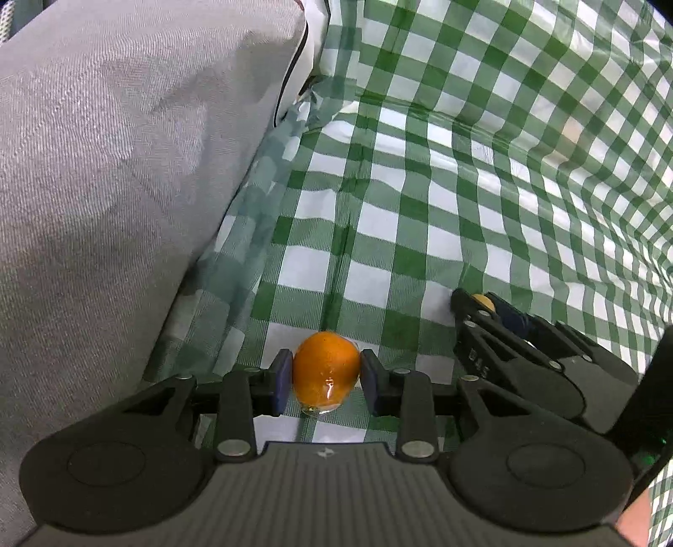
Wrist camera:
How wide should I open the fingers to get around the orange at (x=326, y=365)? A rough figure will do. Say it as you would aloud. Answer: Thirty millimetres.
